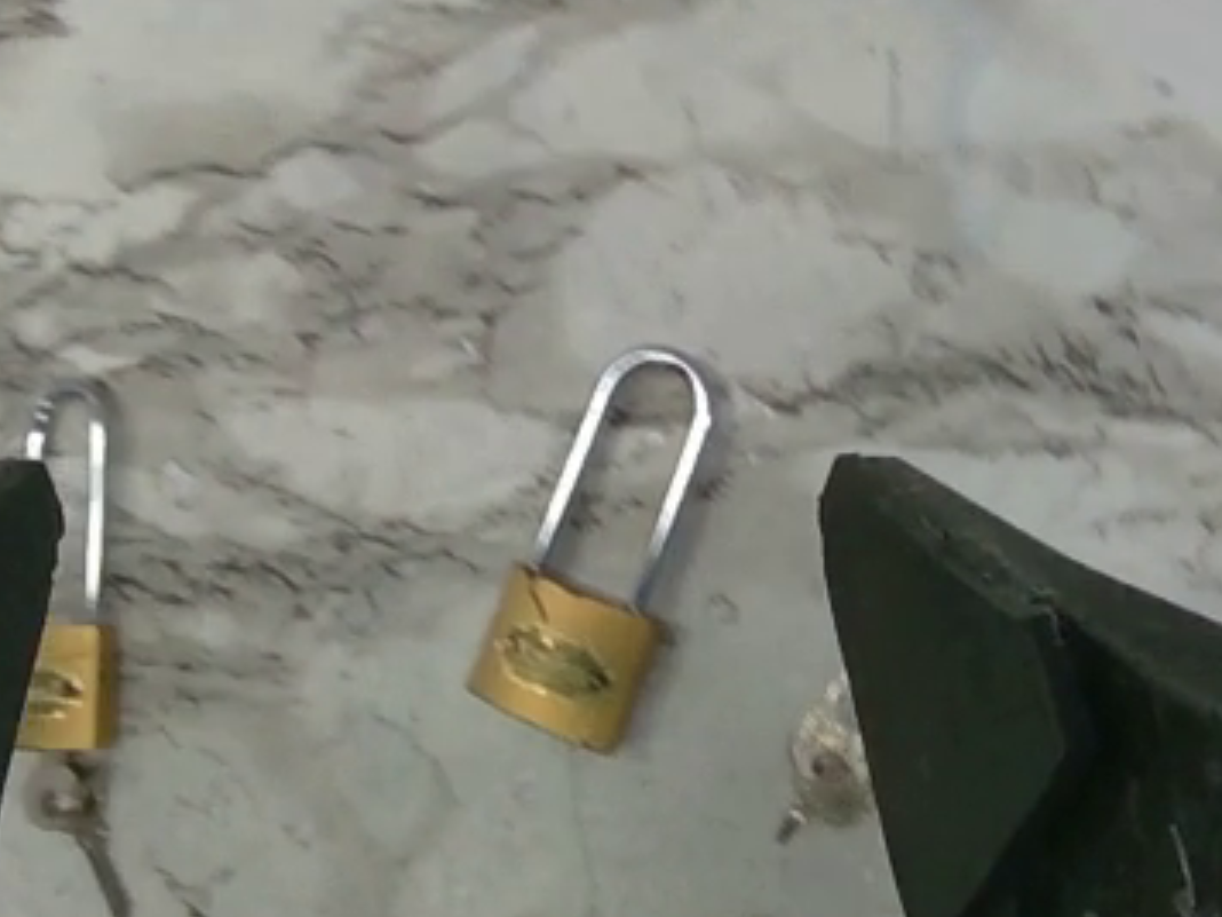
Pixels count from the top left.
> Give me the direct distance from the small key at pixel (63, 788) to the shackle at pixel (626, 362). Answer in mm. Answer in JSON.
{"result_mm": 150}
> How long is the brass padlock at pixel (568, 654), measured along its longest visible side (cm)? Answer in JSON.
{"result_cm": 7.3}
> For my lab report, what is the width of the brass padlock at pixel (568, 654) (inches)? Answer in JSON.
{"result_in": 1.0}
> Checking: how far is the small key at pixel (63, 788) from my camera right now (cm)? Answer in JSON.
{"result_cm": 28.5}
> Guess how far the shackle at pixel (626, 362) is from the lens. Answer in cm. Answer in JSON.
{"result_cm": 26.2}
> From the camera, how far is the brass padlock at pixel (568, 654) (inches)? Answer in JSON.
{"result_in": 9.6}
